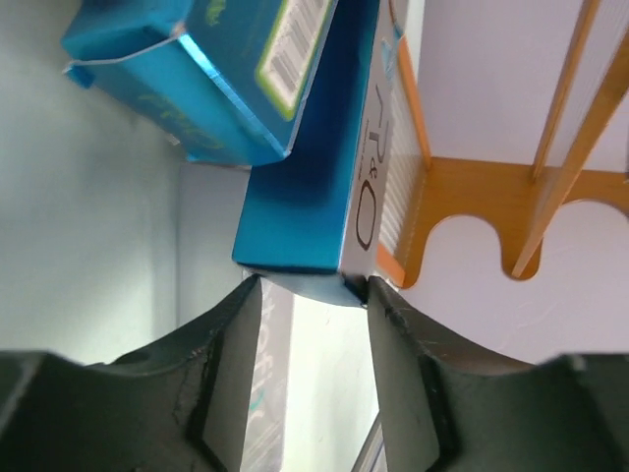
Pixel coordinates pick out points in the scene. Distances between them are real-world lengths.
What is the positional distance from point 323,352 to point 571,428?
32.9 centimetres

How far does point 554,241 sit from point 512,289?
9.8 centimetres

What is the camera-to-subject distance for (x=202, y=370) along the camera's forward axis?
73mm

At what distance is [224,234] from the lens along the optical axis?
154 mm

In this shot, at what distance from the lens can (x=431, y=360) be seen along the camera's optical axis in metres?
0.070

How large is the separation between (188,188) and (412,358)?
0.116 m

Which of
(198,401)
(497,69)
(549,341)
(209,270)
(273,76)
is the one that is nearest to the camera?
(198,401)

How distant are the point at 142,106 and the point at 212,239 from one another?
6.6cm

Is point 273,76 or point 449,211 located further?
point 449,211

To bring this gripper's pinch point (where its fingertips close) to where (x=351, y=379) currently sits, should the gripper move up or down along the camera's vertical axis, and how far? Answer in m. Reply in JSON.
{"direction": "down", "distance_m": 0.146}

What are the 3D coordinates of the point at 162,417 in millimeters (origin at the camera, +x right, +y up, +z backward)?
(-23, -26, -56)

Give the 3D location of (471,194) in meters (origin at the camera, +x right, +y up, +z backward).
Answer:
(0.202, 0.059, -0.504)

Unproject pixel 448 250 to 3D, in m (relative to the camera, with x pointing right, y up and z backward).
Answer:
(0.212, -0.018, -0.622)

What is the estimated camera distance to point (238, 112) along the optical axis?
3.70 inches

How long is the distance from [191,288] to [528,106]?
1.622 feet

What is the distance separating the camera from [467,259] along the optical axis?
24.19 inches

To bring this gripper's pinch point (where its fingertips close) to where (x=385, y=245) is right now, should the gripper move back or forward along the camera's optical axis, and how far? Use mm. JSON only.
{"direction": "forward", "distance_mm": 278}

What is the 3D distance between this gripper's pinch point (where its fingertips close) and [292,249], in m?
0.032

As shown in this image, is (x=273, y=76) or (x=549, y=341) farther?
(x=549, y=341)

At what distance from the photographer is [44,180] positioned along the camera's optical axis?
11.7 cm

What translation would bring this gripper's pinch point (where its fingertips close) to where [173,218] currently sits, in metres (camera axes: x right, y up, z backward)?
(-0.059, 0.026, -0.013)

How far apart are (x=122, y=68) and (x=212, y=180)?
68mm

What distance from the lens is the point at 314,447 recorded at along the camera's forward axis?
14.70 inches

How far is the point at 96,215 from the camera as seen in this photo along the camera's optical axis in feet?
0.439

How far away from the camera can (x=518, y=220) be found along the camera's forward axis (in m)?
0.476

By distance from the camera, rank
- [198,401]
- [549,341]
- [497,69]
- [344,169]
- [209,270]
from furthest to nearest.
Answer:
1. [549,341]
2. [497,69]
3. [209,270]
4. [344,169]
5. [198,401]

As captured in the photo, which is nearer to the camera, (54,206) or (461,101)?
(54,206)
